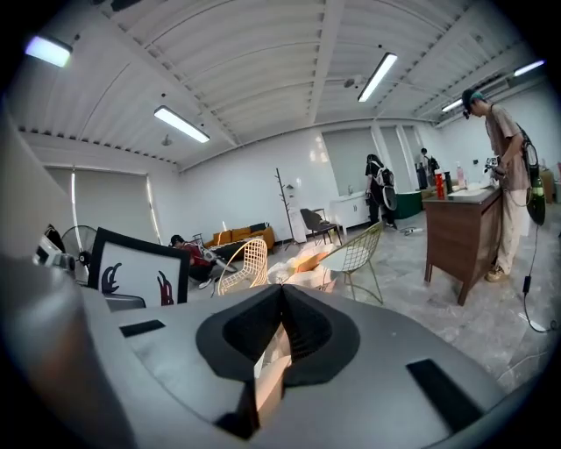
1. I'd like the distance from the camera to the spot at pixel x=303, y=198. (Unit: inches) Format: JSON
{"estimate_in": 123.4}
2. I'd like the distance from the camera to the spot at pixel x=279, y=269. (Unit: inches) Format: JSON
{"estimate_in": 56.4}
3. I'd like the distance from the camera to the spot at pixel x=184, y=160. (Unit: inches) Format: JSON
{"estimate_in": 122.8}
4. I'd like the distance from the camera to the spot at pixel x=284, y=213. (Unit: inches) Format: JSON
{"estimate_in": 127.8}
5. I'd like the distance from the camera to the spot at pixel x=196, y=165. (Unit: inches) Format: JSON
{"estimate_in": 129.2}
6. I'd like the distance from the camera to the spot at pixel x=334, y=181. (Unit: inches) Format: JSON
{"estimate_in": 118.3}
